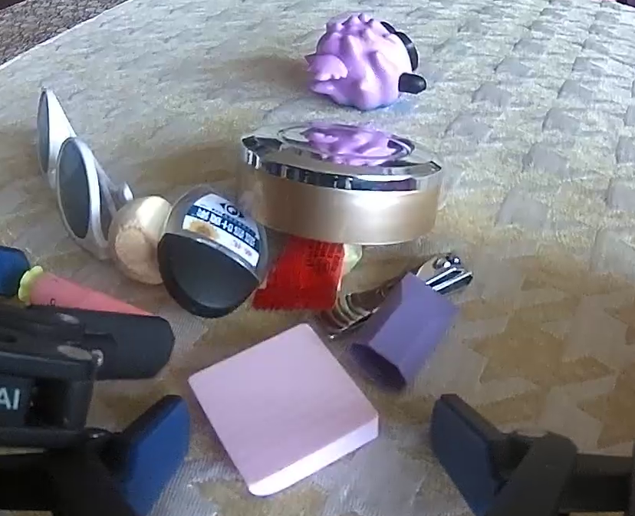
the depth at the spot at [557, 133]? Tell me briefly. The z-distance from the camera to the spot at [557, 133] is 0.281 meters.
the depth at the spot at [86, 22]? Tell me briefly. The z-distance from the camera to the spot at [86, 22] is 0.432 meters.
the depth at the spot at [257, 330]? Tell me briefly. The z-distance from the camera to the spot at [257, 330] is 0.190 meters.
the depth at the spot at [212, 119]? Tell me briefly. The z-distance from the camera to the spot at [212, 119] is 0.294 meters.
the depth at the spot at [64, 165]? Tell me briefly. The z-distance from the camera to the spot at [64, 165] is 0.223 meters.
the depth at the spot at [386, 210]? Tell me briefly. The z-distance from the camera to the spot at [386, 210] is 0.183 meters.
